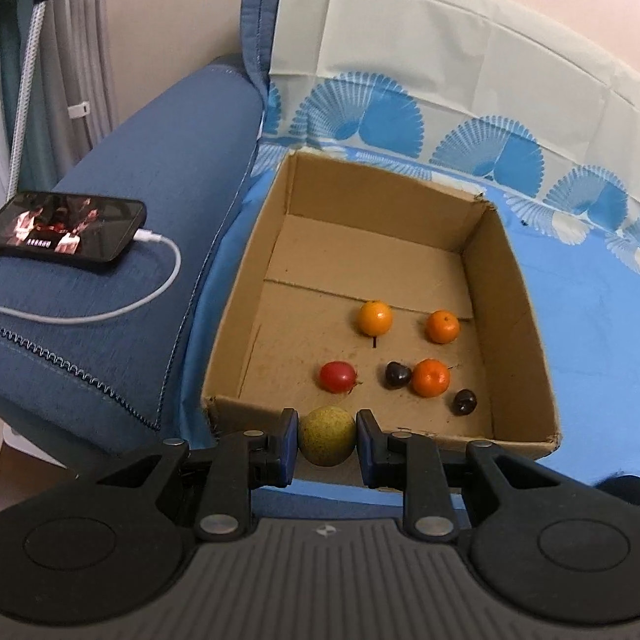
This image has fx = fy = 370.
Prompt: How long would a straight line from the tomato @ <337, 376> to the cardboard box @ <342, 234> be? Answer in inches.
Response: 9.0 in.

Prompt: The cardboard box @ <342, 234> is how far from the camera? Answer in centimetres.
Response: 48.7 cm.

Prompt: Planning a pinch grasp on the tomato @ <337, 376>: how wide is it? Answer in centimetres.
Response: 3.5 cm.

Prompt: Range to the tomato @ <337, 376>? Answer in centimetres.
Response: 33.5 cm.

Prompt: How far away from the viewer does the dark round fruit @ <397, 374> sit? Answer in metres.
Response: 0.350 m.

